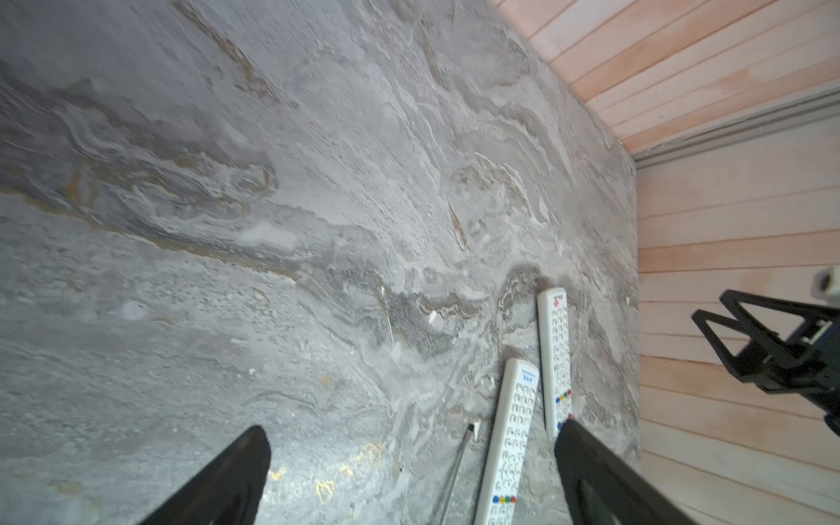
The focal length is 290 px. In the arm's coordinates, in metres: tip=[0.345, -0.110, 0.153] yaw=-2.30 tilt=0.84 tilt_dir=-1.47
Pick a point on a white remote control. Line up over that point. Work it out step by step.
White remote control: at (512, 423)
Spot straight below the gripper: (286, 369)
Gap right in the image ≈ 0.234 m
Gap up in the image ≈ -0.078 m
Image right, in the arm's axes = (cos(yaw), sin(yaw)) = (cos(-2.30), sin(-2.30)) = (-0.666, -0.746)
Image up, in the arm's axes = (-sin(yaw), cos(yaw)) = (0.746, -0.666)
Move = gap right · image right + gap up · image up = 0.234 · (-0.666, -0.746) + (-0.078) · (0.746, -0.666) = (-0.214, -0.123) m
New position = tip + move = (0.345, -0.110) + (-0.214, -0.123) = (0.131, -0.233) m
Distance to move = √((-0.214)² + (-0.123)²) = 0.247 m
Lined up to begin with (within 0.02 m)? 0.247 ≥ 0.02, so no
